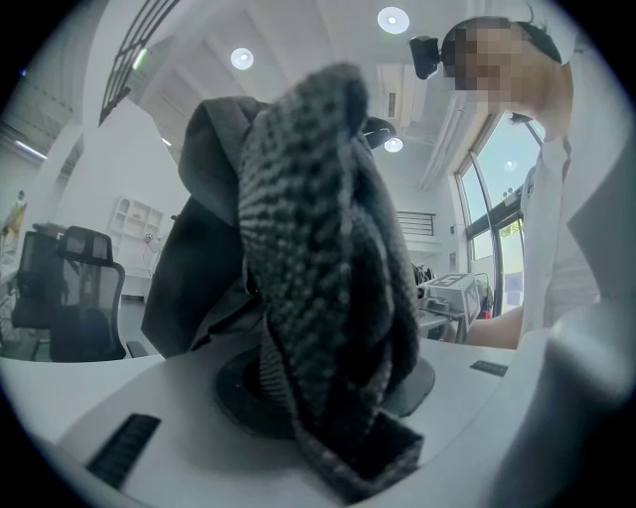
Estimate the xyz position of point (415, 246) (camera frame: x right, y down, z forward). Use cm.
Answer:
(272.4, -20.5, 379.0)

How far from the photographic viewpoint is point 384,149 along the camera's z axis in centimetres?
343.9

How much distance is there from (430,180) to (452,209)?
47.62 inches

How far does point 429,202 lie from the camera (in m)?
3.70

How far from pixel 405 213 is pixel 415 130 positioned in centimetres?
226.3

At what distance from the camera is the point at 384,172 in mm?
3956

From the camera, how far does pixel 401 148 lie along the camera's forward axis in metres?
3.15

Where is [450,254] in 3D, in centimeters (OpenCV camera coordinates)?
(322.0, 1.7, 297.9)

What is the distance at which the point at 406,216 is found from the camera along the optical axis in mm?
3945

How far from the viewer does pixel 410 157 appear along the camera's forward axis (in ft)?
10.82

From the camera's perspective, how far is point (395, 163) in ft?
11.85

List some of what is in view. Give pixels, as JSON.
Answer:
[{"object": "grey woven backpack strap", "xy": [318, 267]}]

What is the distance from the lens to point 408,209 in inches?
154.84

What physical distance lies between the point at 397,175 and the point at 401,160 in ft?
1.57
